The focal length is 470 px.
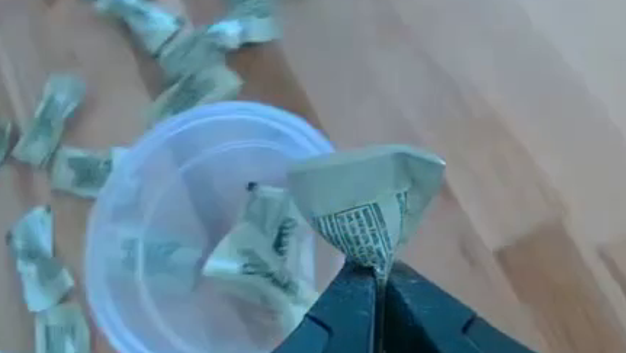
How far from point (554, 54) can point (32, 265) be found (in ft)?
1.05

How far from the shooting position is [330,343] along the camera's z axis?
6.6cm

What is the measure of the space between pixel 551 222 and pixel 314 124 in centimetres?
13.7

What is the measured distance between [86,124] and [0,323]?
128 mm

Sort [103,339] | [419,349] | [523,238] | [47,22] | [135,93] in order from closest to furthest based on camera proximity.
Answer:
1. [419,349]
2. [523,238]
3. [103,339]
4. [135,93]
5. [47,22]

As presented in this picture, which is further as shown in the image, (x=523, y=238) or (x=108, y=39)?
(x=108, y=39)

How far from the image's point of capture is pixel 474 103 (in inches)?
10.12

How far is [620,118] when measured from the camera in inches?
9.37

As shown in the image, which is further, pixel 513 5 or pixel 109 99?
pixel 109 99

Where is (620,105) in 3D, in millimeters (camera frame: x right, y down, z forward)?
(162, -37, 240)

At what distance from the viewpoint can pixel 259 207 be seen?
247mm

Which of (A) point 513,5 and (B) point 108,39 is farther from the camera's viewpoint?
(B) point 108,39

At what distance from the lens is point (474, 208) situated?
24.1 centimetres

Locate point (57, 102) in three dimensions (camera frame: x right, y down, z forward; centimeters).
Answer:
(-16.4, -4.7, 31.2)

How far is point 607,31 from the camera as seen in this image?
0.25m

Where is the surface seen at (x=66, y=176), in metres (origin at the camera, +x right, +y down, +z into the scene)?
(-0.151, 0.000, 0.296)

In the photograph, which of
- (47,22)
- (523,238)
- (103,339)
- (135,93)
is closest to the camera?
(523,238)

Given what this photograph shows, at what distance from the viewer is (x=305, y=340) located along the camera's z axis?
0.218 ft

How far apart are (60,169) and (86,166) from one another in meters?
0.02

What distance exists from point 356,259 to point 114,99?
0.26 meters

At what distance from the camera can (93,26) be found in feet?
1.08

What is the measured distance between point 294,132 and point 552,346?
157 mm

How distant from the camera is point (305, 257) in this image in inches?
9.61
